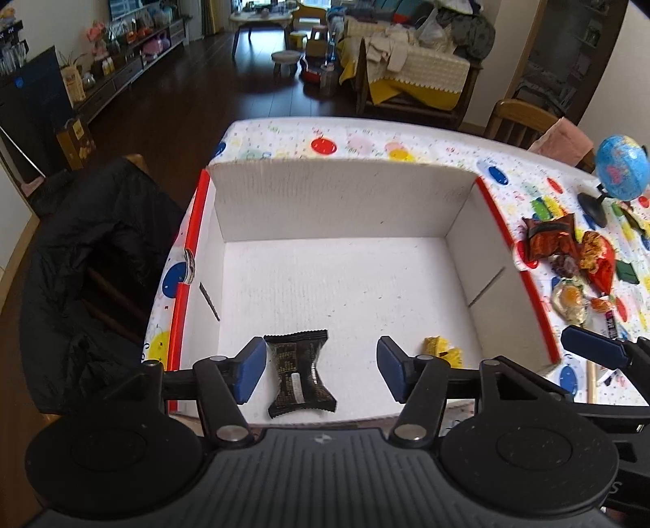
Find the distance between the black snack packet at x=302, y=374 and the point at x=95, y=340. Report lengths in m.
around 0.252 m

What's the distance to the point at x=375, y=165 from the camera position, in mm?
around 268 mm

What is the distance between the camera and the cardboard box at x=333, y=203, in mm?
around 302 mm

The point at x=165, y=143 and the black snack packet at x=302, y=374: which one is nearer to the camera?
the black snack packet at x=302, y=374

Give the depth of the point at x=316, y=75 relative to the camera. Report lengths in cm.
around 205.7 cm

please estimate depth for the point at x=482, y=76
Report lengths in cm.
around 157.0 cm

